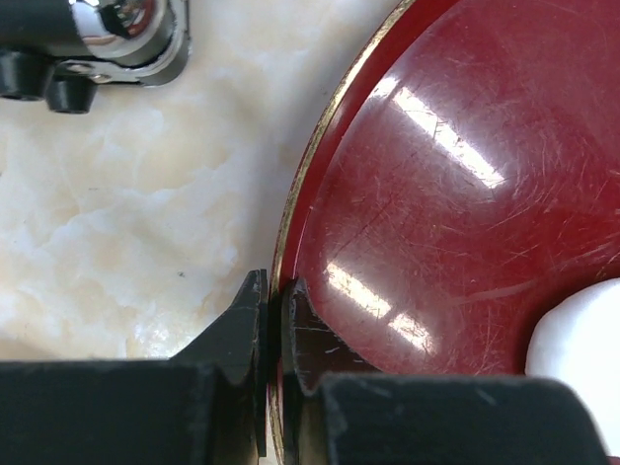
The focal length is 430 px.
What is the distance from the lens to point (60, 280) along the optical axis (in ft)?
0.487

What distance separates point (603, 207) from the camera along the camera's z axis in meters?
0.161

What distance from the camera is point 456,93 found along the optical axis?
0.153 metres

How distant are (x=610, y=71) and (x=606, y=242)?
0.197 ft

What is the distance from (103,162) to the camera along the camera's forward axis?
0.144 m

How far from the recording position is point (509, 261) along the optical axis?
0.160 metres

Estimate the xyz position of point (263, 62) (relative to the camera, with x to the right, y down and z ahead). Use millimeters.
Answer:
(-16, -58, 144)

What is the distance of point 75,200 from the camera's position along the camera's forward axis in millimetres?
145

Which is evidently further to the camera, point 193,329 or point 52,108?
point 193,329

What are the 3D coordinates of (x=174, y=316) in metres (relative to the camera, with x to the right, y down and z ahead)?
(-0.051, 0.031, 0.155)

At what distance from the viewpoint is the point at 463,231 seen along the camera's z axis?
158mm

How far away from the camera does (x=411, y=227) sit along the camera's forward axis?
0.511 feet

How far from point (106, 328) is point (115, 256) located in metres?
0.028

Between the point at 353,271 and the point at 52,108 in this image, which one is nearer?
the point at 52,108

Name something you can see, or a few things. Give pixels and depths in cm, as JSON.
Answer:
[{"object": "plate", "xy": [490, 173], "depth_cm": 15.7}]

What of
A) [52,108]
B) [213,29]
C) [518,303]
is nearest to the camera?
[52,108]

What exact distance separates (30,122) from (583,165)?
196mm

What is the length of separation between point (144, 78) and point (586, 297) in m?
0.164
